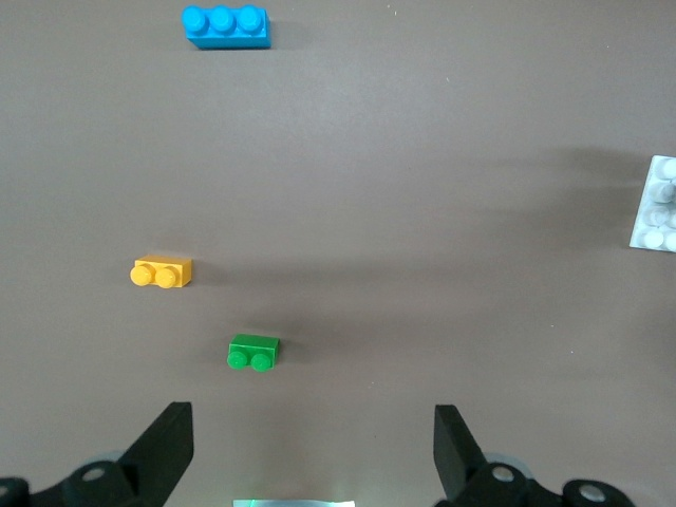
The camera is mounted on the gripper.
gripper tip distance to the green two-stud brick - 41.7 cm
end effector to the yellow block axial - 37.1 cm
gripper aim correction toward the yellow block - 23.5 cm left; 1.4 cm up
